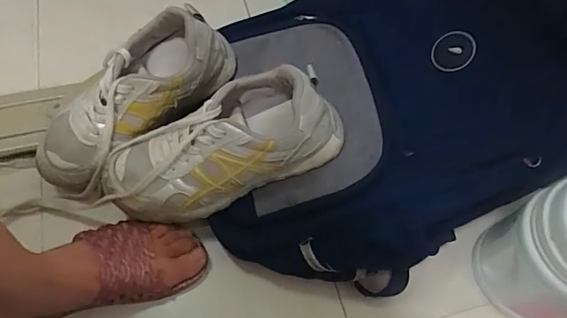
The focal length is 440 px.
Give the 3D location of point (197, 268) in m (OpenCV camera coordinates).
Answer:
(-0.091, 0.115, 0.462)

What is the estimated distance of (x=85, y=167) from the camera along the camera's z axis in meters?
0.47

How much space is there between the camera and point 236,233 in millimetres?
453

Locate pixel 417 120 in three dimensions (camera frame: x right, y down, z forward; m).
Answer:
(0.142, -0.040, 0.464)

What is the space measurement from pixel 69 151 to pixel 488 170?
0.43 metres

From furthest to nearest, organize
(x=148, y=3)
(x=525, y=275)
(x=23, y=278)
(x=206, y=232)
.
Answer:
1. (x=148, y=3)
2. (x=206, y=232)
3. (x=525, y=275)
4. (x=23, y=278)

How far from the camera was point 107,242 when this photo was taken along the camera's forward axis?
445mm

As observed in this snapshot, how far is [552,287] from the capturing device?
381 mm

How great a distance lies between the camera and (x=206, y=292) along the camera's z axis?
47.3 cm

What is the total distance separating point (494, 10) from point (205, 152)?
0.33 meters

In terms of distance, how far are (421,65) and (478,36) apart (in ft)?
0.21

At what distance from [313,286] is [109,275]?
0.675ft

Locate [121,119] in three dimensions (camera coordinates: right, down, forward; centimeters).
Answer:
(-17.4, -4.2, 47.2)

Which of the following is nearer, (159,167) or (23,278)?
(23,278)

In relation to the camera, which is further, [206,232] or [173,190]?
[206,232]

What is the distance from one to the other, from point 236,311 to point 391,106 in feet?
0.91

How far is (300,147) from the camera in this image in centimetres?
42.6

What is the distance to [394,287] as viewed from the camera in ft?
1.50

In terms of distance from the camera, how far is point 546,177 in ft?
1.32

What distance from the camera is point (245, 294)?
0.47m

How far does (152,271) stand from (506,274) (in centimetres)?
35.1

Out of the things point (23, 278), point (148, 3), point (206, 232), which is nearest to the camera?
point (23, 278)

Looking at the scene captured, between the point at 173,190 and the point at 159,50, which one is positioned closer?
the point at 173,190
